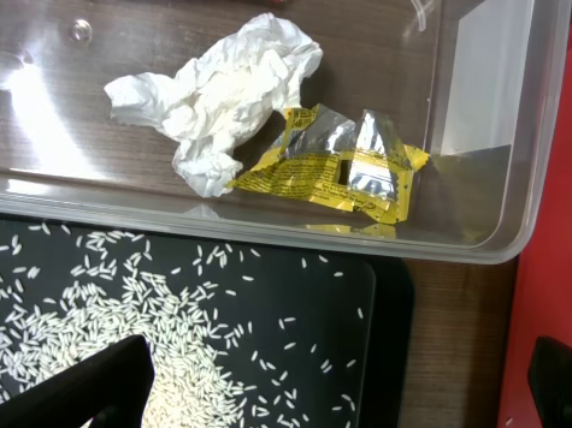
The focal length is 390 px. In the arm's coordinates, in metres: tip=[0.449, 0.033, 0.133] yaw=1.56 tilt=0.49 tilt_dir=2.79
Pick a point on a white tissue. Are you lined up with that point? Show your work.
White tissue: pixel (207, 107)
Spot straight below the gripper: (300, 275)
Offset right in the image ~ -0.049 m
Offset up in the image ~ 0.088 m
Image right, in the arm's axes = (cos(yaw), sin(yaw)) = (cos(1.56), sin(1.56)) = (0.011, 1.000)
Image up, in the arm's axes = (-sin(yaw), cos(yaw)) = (-1.000, 0.011)
Move = offset right * image right + offset up * image up = -0.049 * (0.011, 1.000) + 0.088 * (-1.000, 0.011) = (-0.089, -0.048) m
New position = tip + move = (0.449, 0.033) + (-0.089, -0.048) = (0.360, -0.015) m
Length of the move = sqrt((-0.089)**2 + (-0.048)**2) = 0.101 m
Lined up (within 0.02 m)? 0.101 >= 0.02, so no
